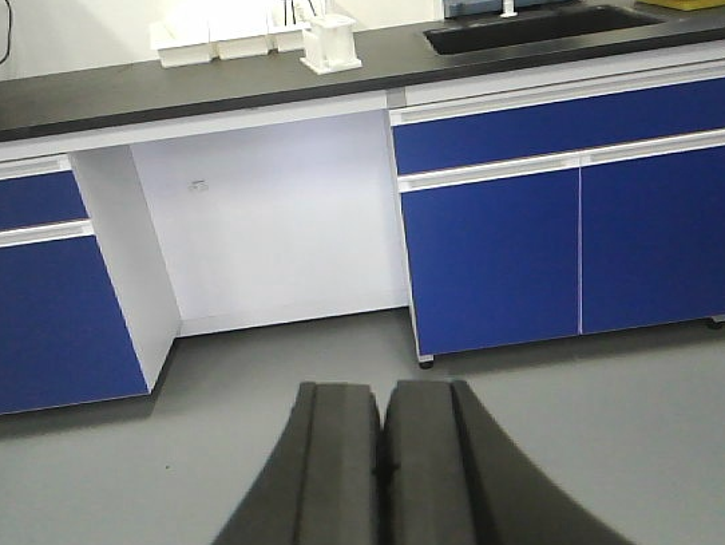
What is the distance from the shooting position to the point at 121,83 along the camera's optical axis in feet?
5.404

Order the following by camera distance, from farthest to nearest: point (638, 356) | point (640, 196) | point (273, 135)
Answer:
point (273, 135) > point (638, 356) > point (640, 196)

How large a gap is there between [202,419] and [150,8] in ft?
3.856

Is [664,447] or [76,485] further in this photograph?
[76,485]

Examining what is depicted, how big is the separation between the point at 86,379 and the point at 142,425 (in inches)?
6.92

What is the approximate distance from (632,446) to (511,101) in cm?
73.6

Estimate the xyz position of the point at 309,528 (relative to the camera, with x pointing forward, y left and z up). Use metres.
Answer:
(0.081, 0.006, -0.031)

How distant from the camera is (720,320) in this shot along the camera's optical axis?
1592 millimetres

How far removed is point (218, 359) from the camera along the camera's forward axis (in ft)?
6.196

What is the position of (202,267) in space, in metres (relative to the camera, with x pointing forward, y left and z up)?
(1.876, 0.448, 0.016)

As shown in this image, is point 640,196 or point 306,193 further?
point 306,193

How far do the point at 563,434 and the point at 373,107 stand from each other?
78.6cm

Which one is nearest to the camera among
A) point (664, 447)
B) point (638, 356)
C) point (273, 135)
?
point (664, 447)

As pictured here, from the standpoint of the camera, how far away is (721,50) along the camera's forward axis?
1293 mm

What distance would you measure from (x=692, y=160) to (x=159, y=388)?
4.639ft

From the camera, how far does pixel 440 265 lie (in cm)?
149.4

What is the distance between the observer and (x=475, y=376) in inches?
63.70

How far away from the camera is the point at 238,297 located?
1.922 m

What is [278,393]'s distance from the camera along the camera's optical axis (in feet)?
5.597

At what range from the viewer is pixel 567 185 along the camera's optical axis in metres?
1.413

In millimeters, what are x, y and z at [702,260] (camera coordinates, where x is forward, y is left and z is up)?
(1495, -774, 28)

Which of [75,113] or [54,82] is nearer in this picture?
[75,113]

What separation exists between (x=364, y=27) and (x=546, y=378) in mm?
1131
